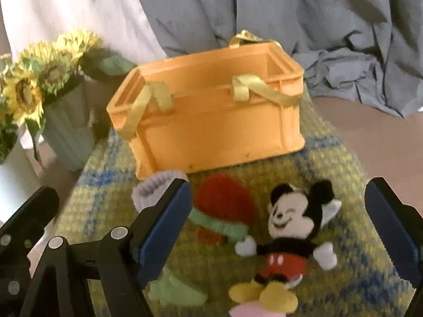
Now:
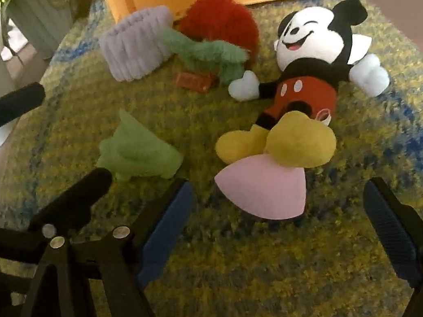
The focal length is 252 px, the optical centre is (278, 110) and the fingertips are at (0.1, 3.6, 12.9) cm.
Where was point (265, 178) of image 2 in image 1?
[259, 315]
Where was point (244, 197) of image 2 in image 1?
out of view
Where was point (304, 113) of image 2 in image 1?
[282, 283]
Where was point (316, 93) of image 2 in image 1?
[291, 265]
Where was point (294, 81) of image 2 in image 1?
[278, 256]
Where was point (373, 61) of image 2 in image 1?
[329, 247]
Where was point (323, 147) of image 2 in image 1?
[290, 306]
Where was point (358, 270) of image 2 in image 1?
out of view
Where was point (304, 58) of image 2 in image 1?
[286, 238]
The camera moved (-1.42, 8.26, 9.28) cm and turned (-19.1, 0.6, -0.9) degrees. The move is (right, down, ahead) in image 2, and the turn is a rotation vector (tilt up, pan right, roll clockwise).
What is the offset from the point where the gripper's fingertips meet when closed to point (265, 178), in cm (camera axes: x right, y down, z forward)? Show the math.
Same point in image 1: (259, 315)
Lens distortion: too large to triangulate
Estimated depth: about 12.3 cm
Right of the camera = (x - centre x) * depth / focal length = (265 - 278) * 12.3 / 252 = -0.6 cm
Down from the camera = (y - centre y) * depth / focal length = (178 - 110) * 12.3 / 252 = 3.3 cm
Offset = (right, down, depth) - fingertips = (-0.6, 3.3, 12.3) - (0.1, 3.6, 12.9) = (-0.7, -0.3, -0.6) cm
Is that point where the fingertips would close? yes
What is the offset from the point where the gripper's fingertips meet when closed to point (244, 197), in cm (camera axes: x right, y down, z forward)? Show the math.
Same point in image 1: out of view, so can't triangulate
Estimated depth: about 12.6 cm
Right of the camera: about -1.7 cm
Down from the camera: about 4.6 cm
Offset = (right, down, depth) - fingertips = (-1.7, 4.6, 12.6) - (0.1, 3.6, 12.9) = (-1.8, 1.0, -0.3) cm
Is that point where the fingertips would close? yes
